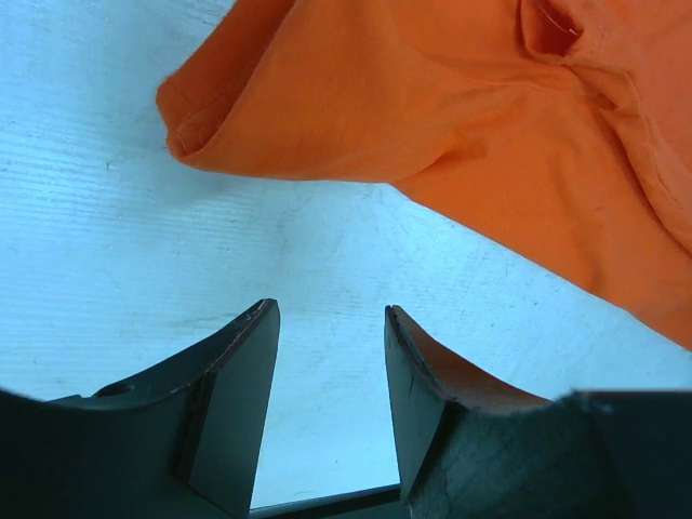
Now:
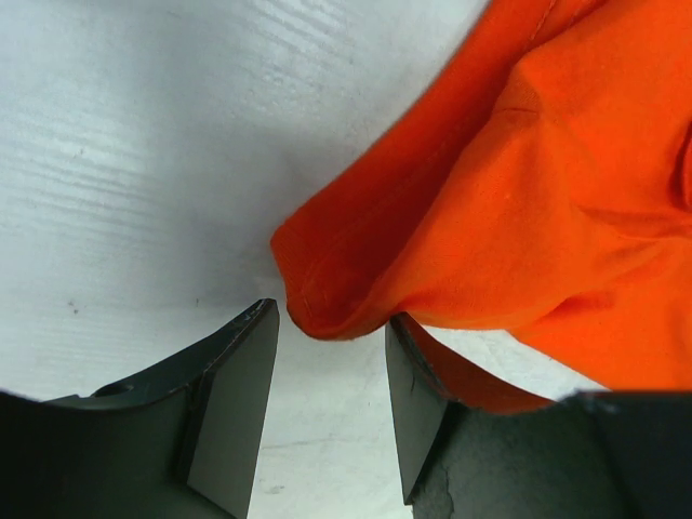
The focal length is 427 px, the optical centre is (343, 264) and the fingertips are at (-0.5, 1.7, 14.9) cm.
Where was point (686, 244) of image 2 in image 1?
[540, 92]
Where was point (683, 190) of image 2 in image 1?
[524, 39]
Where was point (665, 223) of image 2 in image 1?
[514, 70]
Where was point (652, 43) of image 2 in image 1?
out of view
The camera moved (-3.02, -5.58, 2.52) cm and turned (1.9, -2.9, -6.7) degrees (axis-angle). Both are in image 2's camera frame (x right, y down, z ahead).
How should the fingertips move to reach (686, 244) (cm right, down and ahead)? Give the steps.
Same point in image 1: (540, 92)
Lens distortion: small
With the camera's turn undone = (540, 92) rotated by (-1.9, 2.9, 6.7) degrees = (583, 130)
Parallax in y = 130 - 244 = -114 px
Pixels from centre = 130 - 264 = -134 px
Depth = (focal length * move down - pixels from centre * move ahead) / parallax = (427 * (-5.58) - (-134) * 2.52) / (-114) = (-2382.66 - (-337.68)) / (-114) = -2044.98 / (-114) = 17.9 cm
Right of the camera ~ 14.6 cm
Down from the camera ~ -0.8 cm
Offset = (right, down, depth) - fingertips = (14.6, -0.8, 17.9) - (-0.5, 1.7, 14.9) = (15.1, -2.5, 3.0) cm
Between the fingers? no
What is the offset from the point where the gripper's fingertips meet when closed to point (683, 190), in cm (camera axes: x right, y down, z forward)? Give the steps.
Same point in image 1: (524, 39)
Lens distortion: small
With the camera's turn undone = (524, 39) rotated by (-1.9, 2.9, 6.7) degrees = (572, 75)
Parallax in y = 75 - 190 = -115 px
Pixels from centre = 75 - 264 = -189 px
Depth = (focal length * move down - pixels from centre * move ahead) / parallax = (427 * (-5.58) - (-189) * 2.52) / (-115) = (-2382.66 - (-476.28)) / (-115) = -1906.38 / (-115) = 16.6 cm
Right of the camera ~ 13.5 cm
Down from the camera ~ -2.9 cm
Offset = (right, down, depth) - fingertips = (13.5, -2.9, 16.6) - (-0.5, 1.7, 14.9) = (14.0, -4.6, 1.7) cm
Between the fingers? no
